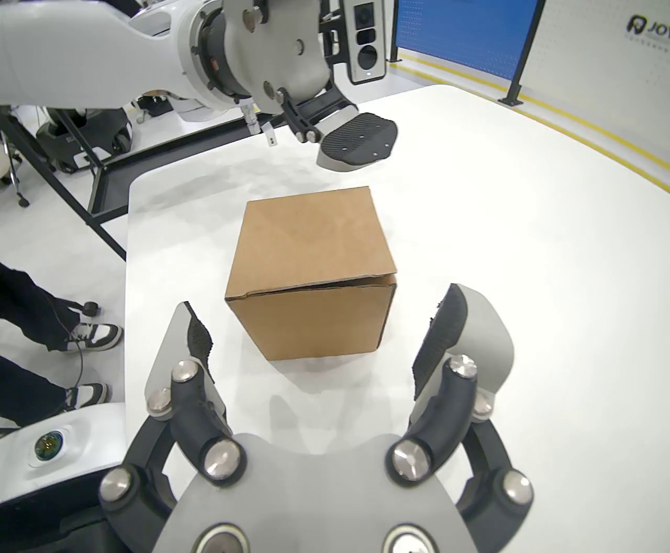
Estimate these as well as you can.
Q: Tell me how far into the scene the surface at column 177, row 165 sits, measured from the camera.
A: 35.5cm
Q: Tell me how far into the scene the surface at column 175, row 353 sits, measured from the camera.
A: 8.9cm
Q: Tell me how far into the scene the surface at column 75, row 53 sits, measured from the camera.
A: 17.1cm
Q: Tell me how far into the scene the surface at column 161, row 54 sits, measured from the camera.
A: 19.2cm
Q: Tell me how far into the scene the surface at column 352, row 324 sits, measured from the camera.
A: 15.2cm
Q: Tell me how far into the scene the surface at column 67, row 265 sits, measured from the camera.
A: 120.9cm
